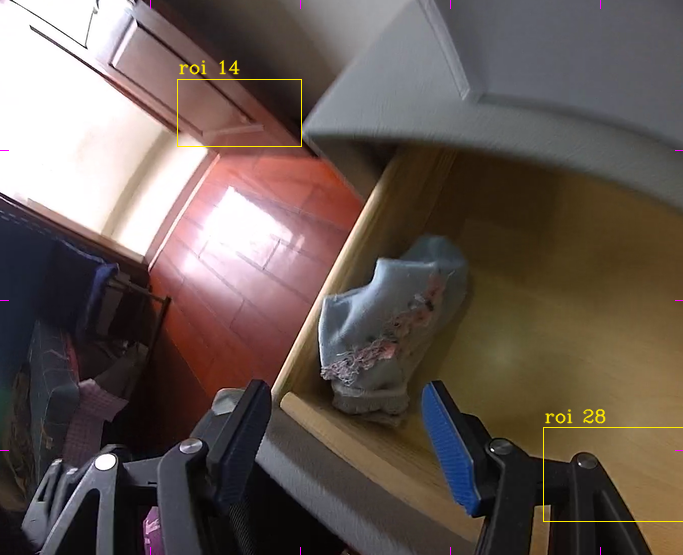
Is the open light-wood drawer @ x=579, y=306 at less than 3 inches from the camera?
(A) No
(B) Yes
A
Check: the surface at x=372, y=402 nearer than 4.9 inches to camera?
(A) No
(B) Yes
A
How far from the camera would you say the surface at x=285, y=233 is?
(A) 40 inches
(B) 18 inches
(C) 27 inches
A
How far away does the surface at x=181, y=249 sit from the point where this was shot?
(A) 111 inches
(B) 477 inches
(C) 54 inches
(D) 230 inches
C
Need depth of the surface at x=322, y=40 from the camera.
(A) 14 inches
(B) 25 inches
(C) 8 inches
B
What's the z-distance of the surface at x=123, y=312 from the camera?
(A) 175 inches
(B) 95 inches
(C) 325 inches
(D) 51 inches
D
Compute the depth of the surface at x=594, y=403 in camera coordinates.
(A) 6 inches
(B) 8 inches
A
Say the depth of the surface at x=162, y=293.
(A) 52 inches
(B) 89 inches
A
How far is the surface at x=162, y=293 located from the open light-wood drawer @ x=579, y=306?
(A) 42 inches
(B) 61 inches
B
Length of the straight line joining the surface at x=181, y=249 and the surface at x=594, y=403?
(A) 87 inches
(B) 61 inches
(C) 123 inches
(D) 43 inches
B
